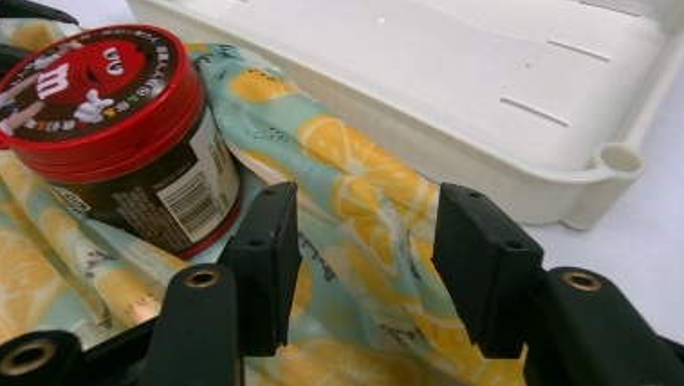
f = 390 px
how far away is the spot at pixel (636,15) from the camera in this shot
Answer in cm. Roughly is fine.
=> 25 cm
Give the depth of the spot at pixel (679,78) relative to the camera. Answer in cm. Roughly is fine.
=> 21 cm
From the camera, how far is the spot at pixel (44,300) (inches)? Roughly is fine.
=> 4 in
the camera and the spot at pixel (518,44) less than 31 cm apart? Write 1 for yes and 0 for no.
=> 1
